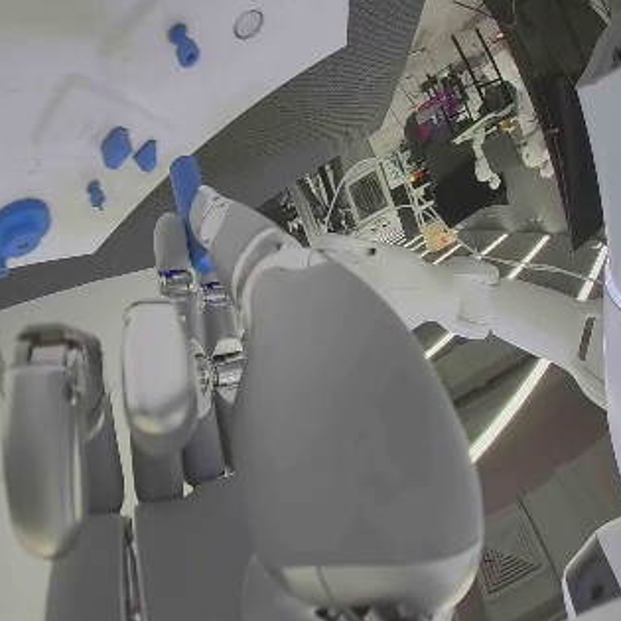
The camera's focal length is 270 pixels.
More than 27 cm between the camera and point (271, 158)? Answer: yes
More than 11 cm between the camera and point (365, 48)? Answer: yes
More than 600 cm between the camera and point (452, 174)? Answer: no
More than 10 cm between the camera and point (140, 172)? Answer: yes
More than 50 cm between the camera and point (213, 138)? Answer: no
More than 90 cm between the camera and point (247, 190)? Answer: no
